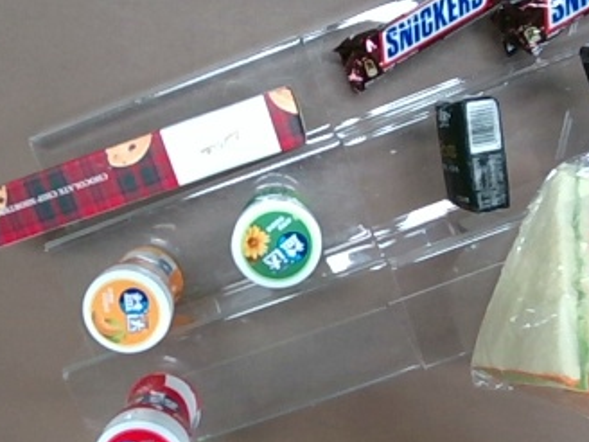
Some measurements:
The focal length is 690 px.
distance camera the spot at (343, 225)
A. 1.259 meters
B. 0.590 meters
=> B. 0.590 meters
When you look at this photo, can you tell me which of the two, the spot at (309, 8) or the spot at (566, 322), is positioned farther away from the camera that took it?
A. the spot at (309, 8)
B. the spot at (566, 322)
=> A. the spot at (309, 8)
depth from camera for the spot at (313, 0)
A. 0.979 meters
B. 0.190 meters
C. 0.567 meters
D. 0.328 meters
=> C. 0.567 meters
